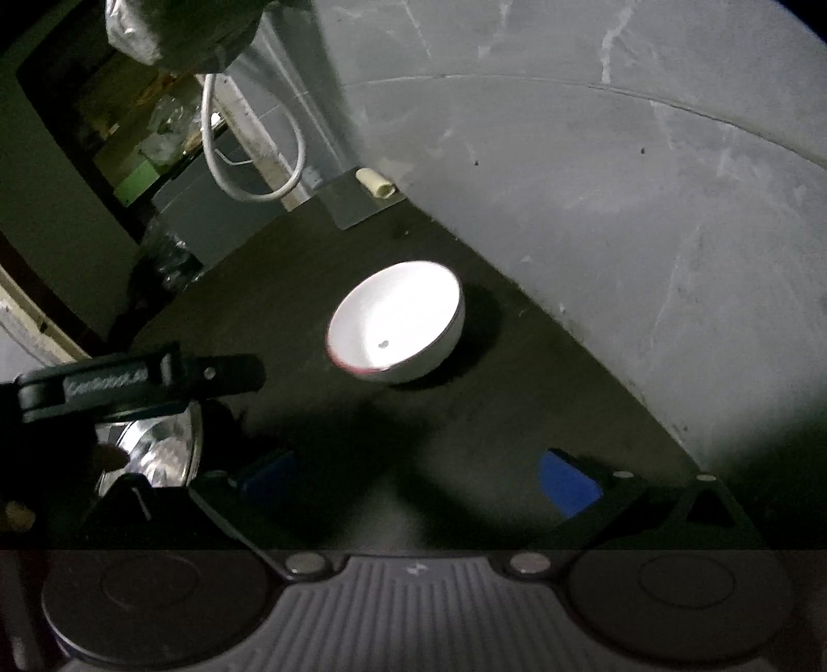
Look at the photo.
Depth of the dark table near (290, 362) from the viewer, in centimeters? 30.0
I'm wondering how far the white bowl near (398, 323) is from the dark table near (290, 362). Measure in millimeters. 107
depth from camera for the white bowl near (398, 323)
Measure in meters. 0.252
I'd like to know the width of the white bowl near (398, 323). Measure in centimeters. 8.6
